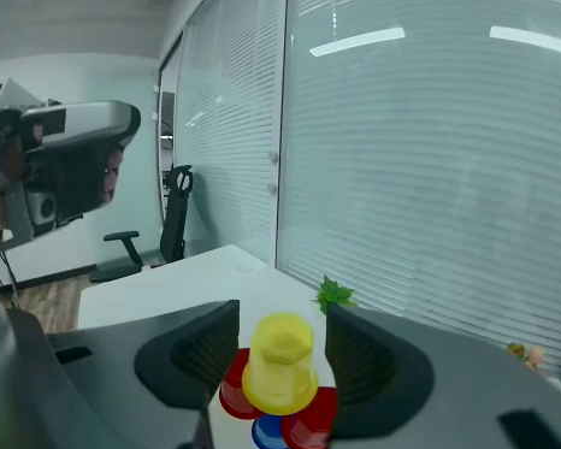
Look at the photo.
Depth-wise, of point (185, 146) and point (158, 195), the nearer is point (185, 146).
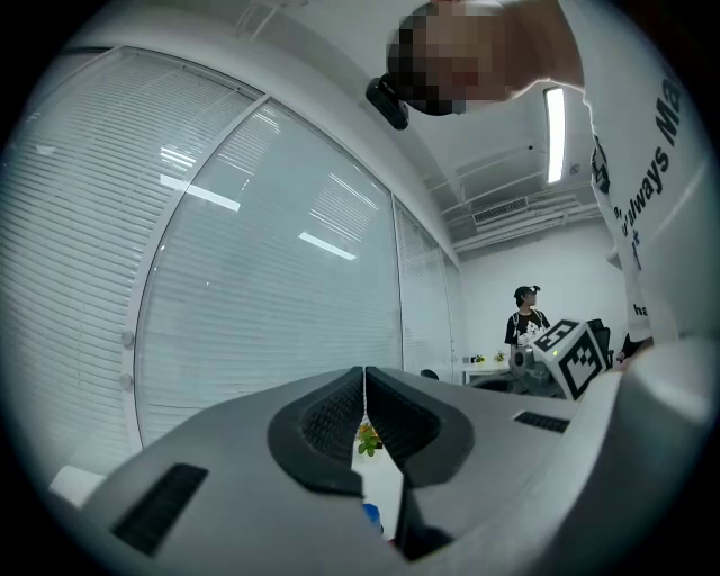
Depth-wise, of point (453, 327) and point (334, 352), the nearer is point (334, 352).
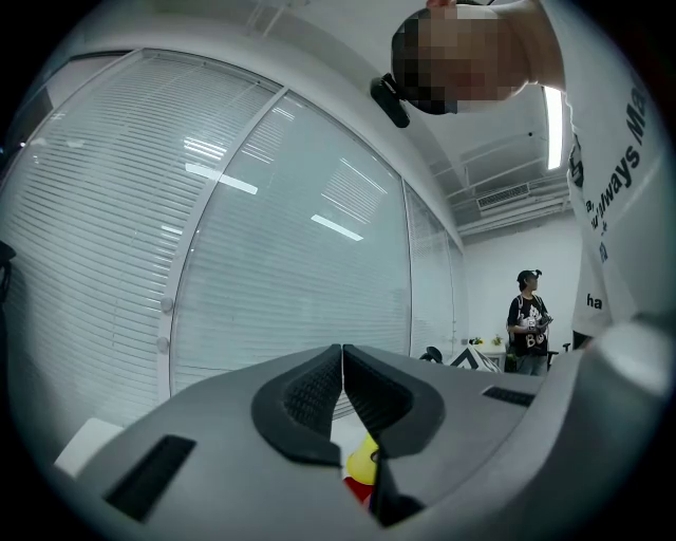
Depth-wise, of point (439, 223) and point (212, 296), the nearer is point (212, 296).
